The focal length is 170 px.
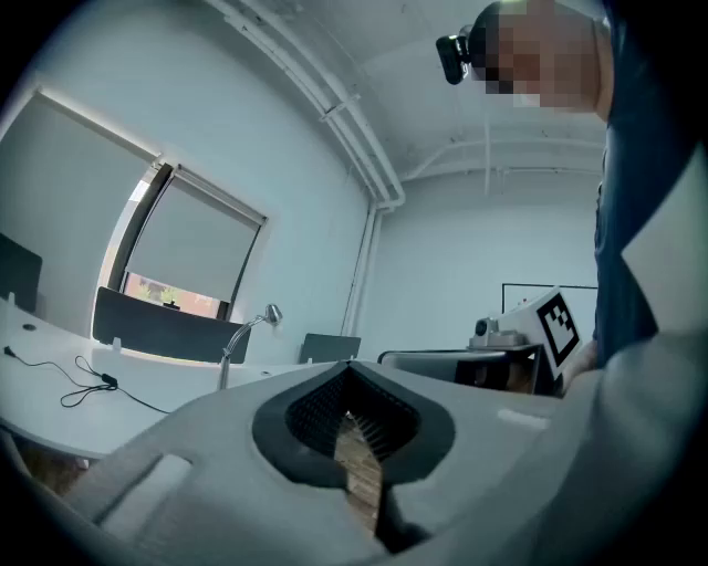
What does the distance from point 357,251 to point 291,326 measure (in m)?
1.165

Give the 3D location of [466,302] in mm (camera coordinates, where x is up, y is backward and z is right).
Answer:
(-216, -1489, 1141)

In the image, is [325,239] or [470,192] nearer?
[325,239]

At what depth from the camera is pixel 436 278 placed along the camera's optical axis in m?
1.713

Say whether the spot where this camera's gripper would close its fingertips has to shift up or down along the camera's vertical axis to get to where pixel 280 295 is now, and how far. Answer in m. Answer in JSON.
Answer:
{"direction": "down", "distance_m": 0.053}

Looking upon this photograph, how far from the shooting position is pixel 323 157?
4.741 feet

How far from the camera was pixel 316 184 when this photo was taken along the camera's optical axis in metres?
1.404

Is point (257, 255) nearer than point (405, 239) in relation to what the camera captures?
Yes

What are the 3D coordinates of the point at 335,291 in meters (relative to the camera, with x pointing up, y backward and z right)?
(-0.104, -1.662, -0.173)

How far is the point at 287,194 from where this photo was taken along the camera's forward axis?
1.160 meters

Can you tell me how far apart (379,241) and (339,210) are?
2.519 ft

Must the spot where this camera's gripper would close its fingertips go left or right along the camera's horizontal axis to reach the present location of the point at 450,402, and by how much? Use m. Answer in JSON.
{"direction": "right", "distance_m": 0.034}

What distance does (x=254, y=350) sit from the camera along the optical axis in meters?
0.969

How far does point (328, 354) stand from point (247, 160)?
5.340 feet

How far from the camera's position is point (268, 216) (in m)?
1.156

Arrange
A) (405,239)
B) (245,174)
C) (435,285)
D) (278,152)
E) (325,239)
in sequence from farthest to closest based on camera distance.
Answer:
(405,239), (435,285), (325,239), (278,152), (245,174)

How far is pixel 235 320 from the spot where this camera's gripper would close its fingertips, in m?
1.183

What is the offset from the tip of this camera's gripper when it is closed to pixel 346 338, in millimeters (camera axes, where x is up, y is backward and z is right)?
(-518, -1481, -69)

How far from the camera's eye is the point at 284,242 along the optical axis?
116.1 centimetres

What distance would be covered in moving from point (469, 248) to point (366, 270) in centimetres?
121.7

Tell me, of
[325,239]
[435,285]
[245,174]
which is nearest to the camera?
[245,174]

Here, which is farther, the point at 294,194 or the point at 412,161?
the point at 412,161

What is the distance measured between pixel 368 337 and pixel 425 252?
119.2 centimetres

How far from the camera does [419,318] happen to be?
5.458ft

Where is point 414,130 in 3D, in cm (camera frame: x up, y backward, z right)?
(200.6, -170.5, 81.7)

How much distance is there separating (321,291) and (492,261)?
1.788 m

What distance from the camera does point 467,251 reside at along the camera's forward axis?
1.625m
